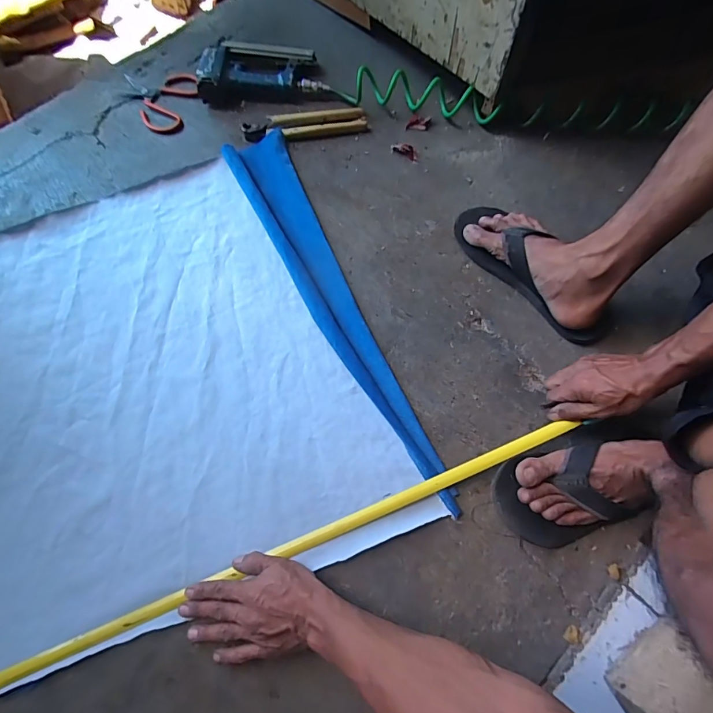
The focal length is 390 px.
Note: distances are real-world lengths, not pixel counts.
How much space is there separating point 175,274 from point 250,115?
1.125 feet

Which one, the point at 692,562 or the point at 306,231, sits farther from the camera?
the point at 306,231

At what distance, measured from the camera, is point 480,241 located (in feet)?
1.997

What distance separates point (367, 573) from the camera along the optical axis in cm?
49.2

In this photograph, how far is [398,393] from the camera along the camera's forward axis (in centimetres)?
55.3

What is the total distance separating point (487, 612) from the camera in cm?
48.4

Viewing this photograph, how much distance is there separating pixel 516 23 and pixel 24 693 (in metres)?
1.056

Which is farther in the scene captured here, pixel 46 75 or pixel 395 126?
pixel 46 75

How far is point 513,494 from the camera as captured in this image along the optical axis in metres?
0.474

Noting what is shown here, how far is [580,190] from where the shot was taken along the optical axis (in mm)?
674

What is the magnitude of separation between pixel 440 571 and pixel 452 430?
180mm

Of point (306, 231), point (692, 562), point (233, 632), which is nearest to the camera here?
point (692, 562)

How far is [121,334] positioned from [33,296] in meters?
0.165

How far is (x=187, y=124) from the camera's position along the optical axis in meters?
0.709

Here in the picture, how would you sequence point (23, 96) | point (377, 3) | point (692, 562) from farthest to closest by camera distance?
point (23, 96), point (377, 3), point (692, 562)

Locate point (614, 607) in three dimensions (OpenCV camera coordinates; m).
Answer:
(0.316, 0.308, 0.476)

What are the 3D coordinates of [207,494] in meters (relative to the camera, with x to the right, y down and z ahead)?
(-0.197, 0.183, 0.514)

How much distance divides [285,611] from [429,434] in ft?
0.902

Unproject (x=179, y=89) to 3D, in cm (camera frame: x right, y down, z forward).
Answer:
(-33.2, -49.9, 72.7)

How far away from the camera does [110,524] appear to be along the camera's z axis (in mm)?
504

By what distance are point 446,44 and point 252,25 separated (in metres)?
0.427

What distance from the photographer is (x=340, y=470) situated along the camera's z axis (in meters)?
0.527

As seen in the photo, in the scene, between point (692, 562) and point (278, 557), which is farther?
point (278, 557)
